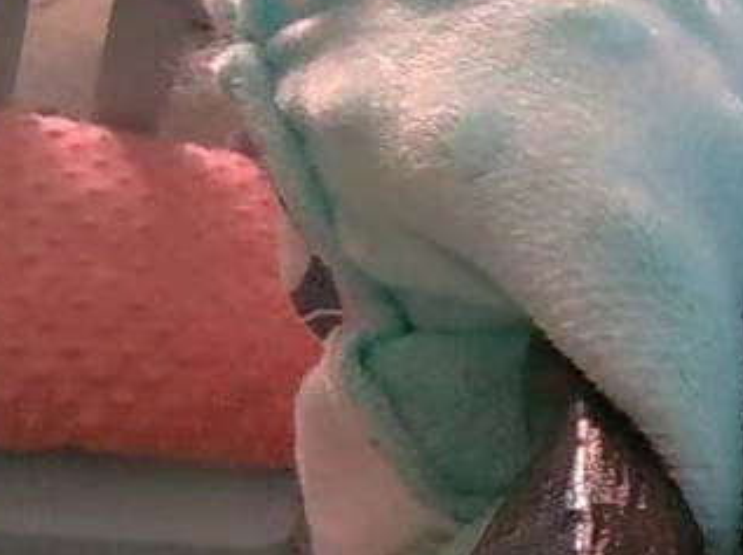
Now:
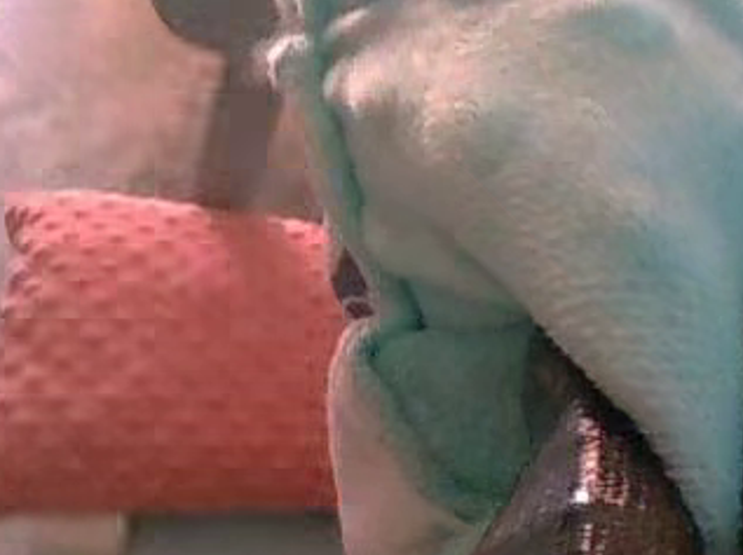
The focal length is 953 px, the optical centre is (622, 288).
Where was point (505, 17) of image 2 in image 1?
moved
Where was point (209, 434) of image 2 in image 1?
out of view
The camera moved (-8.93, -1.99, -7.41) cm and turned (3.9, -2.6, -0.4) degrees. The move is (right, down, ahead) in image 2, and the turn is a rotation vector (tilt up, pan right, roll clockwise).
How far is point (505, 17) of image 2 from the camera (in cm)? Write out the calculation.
Match in image 1: it moved, so can't triangulate
Estimated depth ≈ 9.5 cm
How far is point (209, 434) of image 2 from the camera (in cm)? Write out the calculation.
Match in image 1: out of view, so can't triangulate
Estimated depth ≈ 53.8 cm
